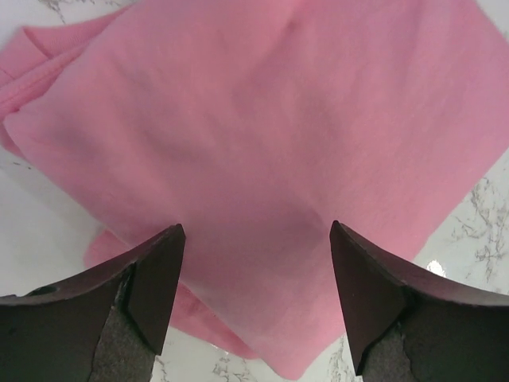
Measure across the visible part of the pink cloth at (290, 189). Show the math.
True size ~ 20.4 cm
Edge pixels: (63, 189), (469, 189)
Apparent size = 469 - 63 = 406 px
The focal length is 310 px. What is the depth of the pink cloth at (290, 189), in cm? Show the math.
Depth = focal length * true size / apparent size = 310 * 20.4 / 406 = 15.6 cm
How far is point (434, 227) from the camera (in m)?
0.17
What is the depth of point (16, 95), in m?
0.14
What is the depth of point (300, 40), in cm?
14.9
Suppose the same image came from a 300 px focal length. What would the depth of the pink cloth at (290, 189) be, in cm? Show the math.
Depth = focal length * true size / apparent size = 300 * 20.4 / 406 = 15.1 cm
